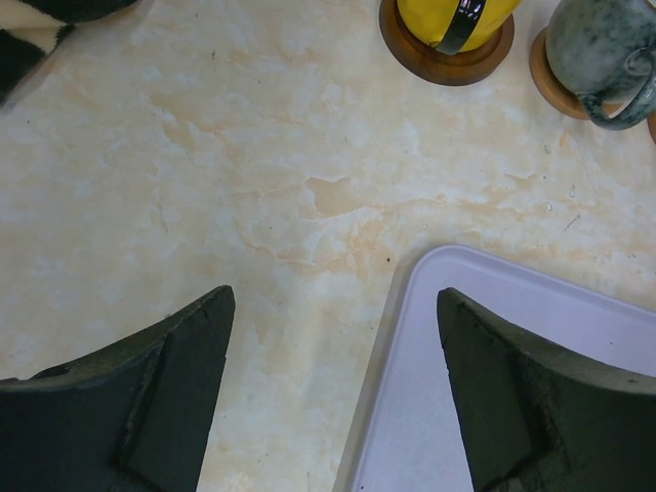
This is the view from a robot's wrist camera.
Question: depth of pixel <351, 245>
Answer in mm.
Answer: about 274 millimetres

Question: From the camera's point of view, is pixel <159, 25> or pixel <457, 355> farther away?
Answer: pixel <159, 25>

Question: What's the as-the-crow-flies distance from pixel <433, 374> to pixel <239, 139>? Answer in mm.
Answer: about 206 millimetres

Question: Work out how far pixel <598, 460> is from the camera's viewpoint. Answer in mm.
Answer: about 62 millimetres

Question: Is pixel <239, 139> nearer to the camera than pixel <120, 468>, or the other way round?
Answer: pixel <120, 468>

